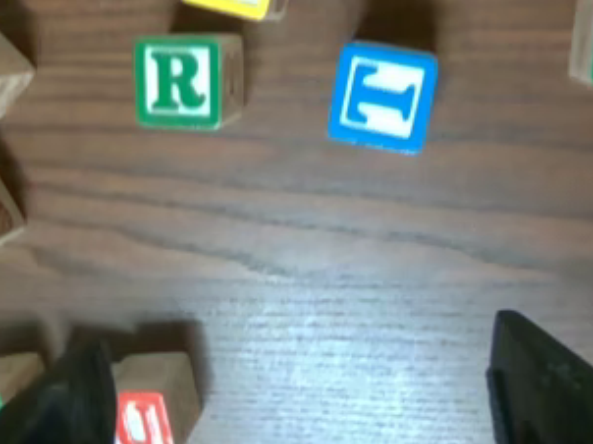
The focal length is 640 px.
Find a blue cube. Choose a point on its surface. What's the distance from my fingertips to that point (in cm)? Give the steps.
Where the fingertips would meet: pixel (281, 376), depth ≈ 9.5 cm
Blue cube: pixel (387, 75), depth ≈ 19.6 cm
Ahead = object depth − fingertip depth = 19.6 − 9.5 = 10.1 cm
Right of the fingertips ≈ 3.3 cm
Down from the fingertips ≈ -5.5 cm
Distance = √(ahead² + right² + down²) = √(10.1² + 3.3² + (-5.5)²) = 12.0 cm
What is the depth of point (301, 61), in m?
0.232
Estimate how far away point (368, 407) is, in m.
0.253
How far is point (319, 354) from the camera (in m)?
0.253
